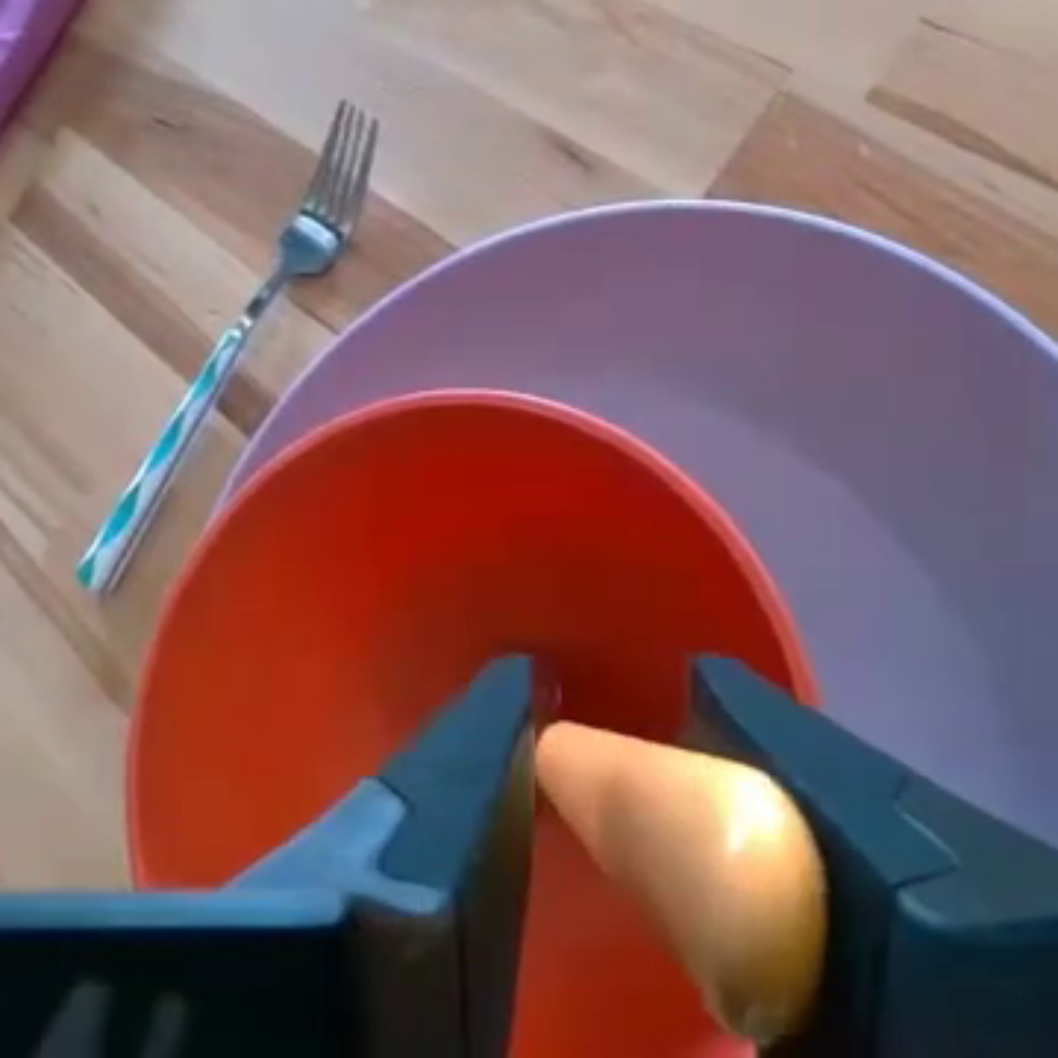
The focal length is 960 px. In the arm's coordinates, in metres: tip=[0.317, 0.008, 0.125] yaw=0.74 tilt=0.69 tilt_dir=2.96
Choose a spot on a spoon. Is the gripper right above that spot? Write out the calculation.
Spoon: pixel (703, 853)
Where the gripper would land: (826, 701)
Error right in the picture ≈ 0.018 m (measured in the arm's xy plane; from this camera angle, the point appears left of the landing spot)
Error up in the picture ≈ -0.013 m
Picture right, in the arm's axes = (cos(yaw), sin(yaw)) = (cos(0.74), sin(0.74)) = (0.738, 0.674)
Picture up, in the arm's axes = (-sin(yaw), cos(yaw)) = (-0.674, 0.738)
Move = error right · picture right + error up · picture up = 0.018 · (0.738, 0.674) + (-0.013) · (-0.674, 0.738) = (0.022, 0.003) m
Goal = tip + move = (0.317, 0.008) + (0.022, 0.003) = (0.339, 0.011) m
Distance to move = √(0.022² + 0.003²) = 0.022 m
Lined up (within 0.02 m)? 0.022 ≥ 0.02, so no
